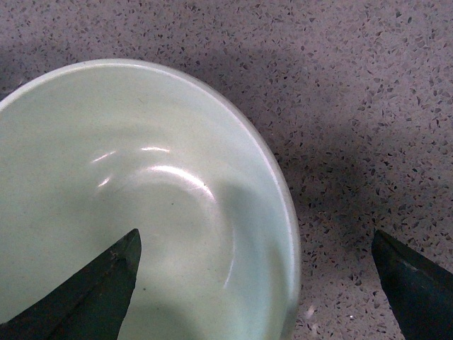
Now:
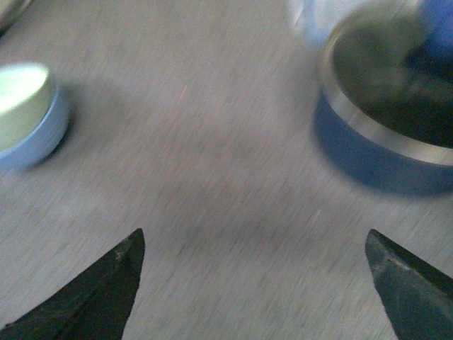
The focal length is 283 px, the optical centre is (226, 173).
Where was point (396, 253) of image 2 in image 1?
on the gripper
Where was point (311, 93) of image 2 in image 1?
out of view
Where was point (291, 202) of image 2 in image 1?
out of view
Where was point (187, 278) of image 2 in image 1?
out of view
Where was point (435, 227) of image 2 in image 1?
out of view
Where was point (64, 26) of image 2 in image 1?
out of view
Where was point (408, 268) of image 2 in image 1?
on the gripper
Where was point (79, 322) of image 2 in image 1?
on the gripper
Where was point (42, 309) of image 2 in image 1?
on the gripper
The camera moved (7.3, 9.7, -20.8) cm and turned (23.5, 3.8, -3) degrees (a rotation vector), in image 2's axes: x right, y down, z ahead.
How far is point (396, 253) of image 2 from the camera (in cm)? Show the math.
In image 1: it moves with the camera, so can't triangulate
Depth ≈ 8.6 cm
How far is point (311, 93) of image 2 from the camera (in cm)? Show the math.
In image 1: out of view, so can't triangulate
Depth ≈ 35.5 cm
